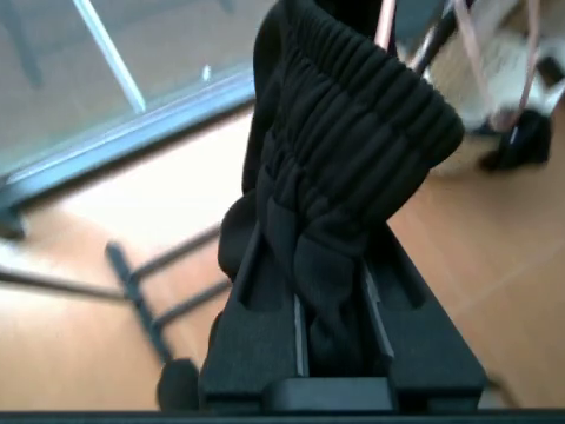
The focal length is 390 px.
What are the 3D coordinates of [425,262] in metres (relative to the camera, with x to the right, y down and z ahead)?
(0.485, 0.170, 1.286)

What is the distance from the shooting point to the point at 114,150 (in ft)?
4.296

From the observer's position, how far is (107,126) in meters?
1.305

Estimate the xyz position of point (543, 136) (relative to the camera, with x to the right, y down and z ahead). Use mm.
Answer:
(750, -219, 1075)

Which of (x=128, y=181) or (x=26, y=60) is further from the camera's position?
(x=128, y=181)

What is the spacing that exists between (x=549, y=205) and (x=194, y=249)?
1.278 metres

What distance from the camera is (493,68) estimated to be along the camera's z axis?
127.9 centimetres

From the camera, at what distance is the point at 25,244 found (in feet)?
4.147

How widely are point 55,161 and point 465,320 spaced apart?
57.57 inches

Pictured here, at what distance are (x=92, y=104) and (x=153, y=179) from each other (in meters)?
0.307

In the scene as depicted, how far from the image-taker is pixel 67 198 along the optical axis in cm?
131.4

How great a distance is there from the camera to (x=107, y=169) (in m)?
1.340

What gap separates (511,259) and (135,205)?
130.9 cm

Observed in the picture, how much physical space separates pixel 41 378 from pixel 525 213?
1689mm

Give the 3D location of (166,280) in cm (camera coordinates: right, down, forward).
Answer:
(-38.0, 22.6, 125.4)

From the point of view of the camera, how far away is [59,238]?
4.186ft

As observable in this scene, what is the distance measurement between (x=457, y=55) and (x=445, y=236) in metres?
0.620

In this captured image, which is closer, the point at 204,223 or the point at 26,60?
the point at 26,60

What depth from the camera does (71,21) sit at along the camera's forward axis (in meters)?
0.901

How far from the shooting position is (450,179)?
4.539 ft
